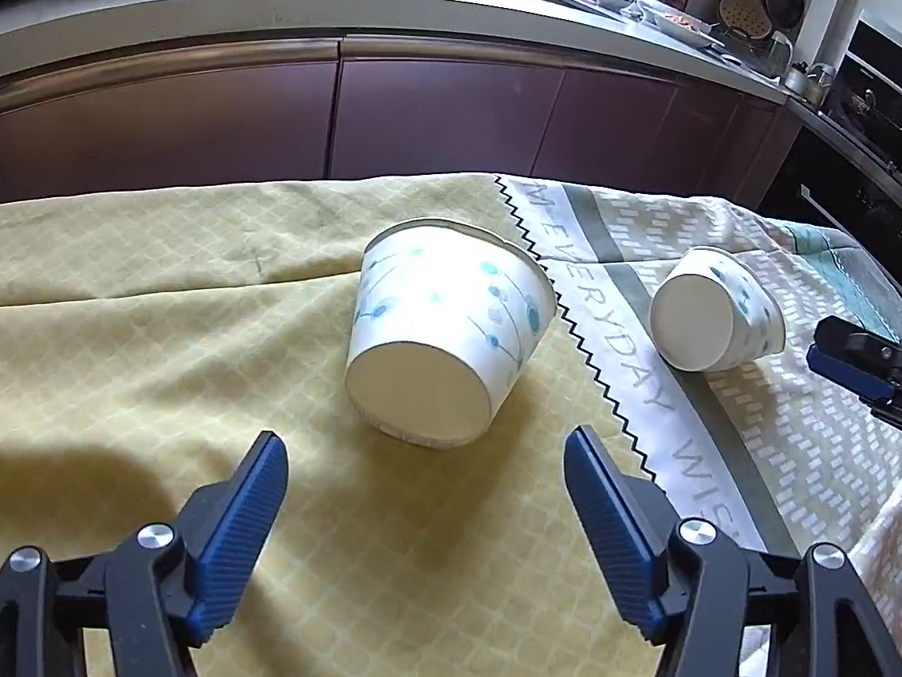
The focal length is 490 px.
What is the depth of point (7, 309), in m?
0.169
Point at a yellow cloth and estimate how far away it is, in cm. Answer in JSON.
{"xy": [426, 656], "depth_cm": 12.3}
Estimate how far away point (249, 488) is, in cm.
9.4
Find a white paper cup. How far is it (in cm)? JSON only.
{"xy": [457, 306], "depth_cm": 16.2}
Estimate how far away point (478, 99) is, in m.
0.574
